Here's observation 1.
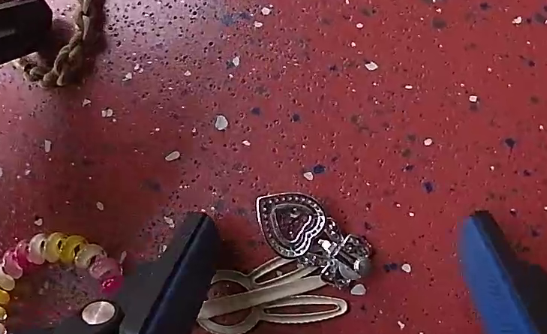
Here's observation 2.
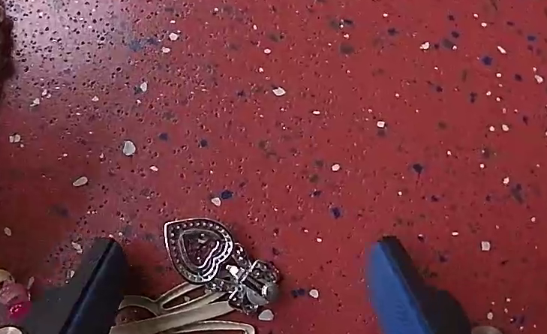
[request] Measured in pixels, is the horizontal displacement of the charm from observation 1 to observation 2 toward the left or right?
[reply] left
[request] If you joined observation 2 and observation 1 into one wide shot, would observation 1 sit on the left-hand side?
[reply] yes
